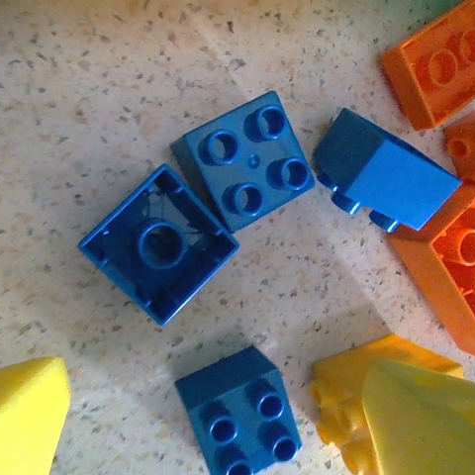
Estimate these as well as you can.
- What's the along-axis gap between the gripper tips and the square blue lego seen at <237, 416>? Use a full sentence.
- The approach-axis offset between the TCP and the square blue lego seen at <237, 416> is 0.012 m.
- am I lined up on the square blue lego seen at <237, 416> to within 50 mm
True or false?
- True.
